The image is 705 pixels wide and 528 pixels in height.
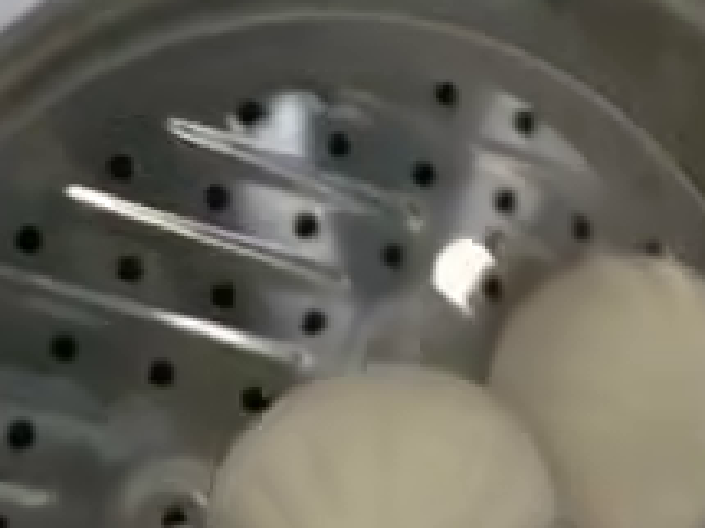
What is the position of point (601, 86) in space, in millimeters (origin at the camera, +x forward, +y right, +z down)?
(296, 67, -47)

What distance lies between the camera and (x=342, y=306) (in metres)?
0.283

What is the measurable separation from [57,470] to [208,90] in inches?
3.97

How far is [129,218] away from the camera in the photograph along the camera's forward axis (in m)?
0.266

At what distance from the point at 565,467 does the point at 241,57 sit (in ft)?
0.428

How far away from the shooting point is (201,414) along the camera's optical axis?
27.0 centimetres

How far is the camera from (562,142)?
0.989ft

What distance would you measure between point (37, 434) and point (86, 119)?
77 millimetres

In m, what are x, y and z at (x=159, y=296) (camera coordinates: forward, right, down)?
(0.268, -0.048, 0.008)

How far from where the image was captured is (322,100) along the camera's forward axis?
0.283 m

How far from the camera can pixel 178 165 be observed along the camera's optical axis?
27.0 cm

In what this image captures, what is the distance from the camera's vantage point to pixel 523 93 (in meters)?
0.298

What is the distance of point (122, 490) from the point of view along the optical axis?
0.861 ft

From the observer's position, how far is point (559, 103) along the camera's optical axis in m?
0.299

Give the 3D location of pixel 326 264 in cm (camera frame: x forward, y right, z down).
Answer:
(28.2, -0.7, 0.0)

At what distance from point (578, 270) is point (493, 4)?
73 millimetres

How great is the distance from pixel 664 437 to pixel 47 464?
150mm

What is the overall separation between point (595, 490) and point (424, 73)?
116 millimetres
